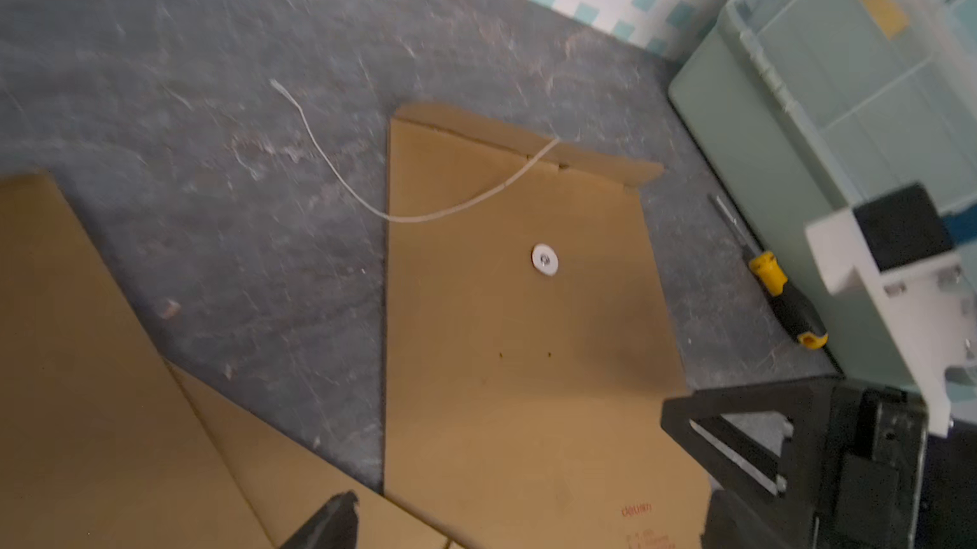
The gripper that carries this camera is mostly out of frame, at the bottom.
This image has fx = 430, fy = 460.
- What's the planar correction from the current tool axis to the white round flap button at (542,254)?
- Aligning the claw with the white round flap button at (542,254) in the end effector's frame takes 0.011 m to the right and 0.047 m down.
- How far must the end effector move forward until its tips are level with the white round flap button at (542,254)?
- Counting only the direction the gripper points, the white round flap button at (542,254) is ahead of the jaw tips by 0.245 m.
